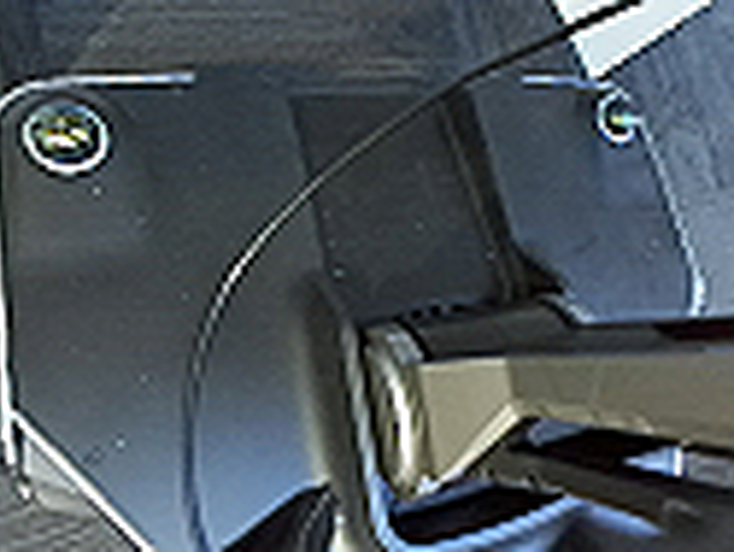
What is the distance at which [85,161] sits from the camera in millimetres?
411

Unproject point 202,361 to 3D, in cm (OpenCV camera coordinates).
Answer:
(-12.3, 6.4, 40.2)

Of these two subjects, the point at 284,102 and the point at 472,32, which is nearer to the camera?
the point at 284,102

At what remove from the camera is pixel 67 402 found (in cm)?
37.0

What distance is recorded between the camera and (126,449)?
373 mm

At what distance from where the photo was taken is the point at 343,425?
39.8 centimetres

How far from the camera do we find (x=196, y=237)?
426mm

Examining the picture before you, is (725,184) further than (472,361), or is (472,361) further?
(725,184)

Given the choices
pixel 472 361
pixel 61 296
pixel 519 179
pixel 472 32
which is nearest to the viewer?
pixel 472 361

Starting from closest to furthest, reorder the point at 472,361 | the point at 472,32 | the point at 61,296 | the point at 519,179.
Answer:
the point at 472,361 → the point at 61,296 → the point at 519,179 → the point at 472,32

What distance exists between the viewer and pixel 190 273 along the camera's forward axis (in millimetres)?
417

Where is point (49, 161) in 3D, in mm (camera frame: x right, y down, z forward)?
(-233, -84, 403)

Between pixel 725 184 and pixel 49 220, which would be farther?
pixel 725 184

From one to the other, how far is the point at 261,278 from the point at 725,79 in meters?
1.11

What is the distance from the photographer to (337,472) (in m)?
0.40

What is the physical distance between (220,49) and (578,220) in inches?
21.23

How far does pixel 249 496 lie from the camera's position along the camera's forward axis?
390mm

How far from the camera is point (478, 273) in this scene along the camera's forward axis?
0.53m

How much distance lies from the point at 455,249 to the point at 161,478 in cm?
32.6

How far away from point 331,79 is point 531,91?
0.33m

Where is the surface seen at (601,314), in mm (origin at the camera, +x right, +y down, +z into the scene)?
(242, 39, 527)

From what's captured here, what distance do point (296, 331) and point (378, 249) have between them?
0.404ft

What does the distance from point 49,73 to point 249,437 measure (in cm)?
55.3
